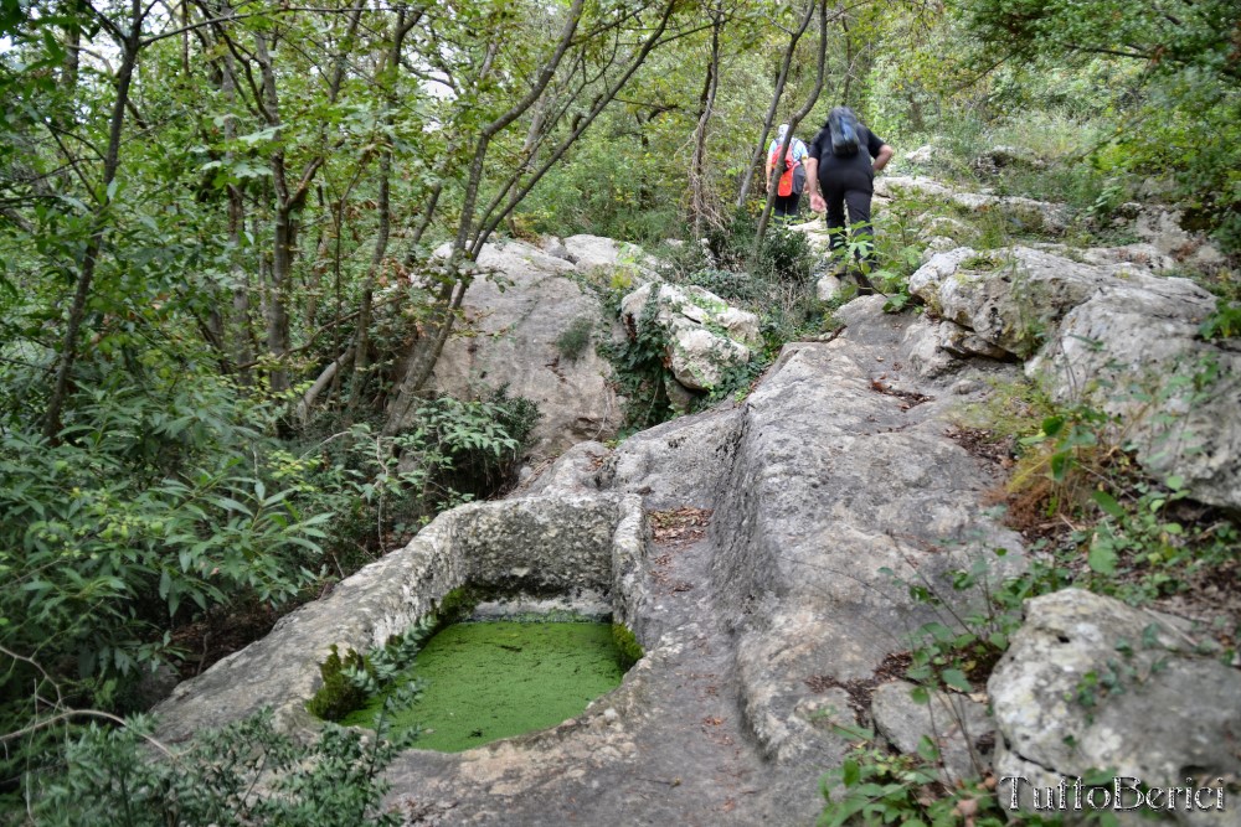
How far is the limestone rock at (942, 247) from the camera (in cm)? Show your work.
Edges: (921, 261), (957, 243)
Real size ~ 39.3 cm
Size in the image = sqrt((957 - 921)**2 + (261 - 243)**2) = 40 px
Focal length ~ 800 px
Depth = focal length * real size / size in the image = 800 * 39.3 / 40 = 786.0 cm
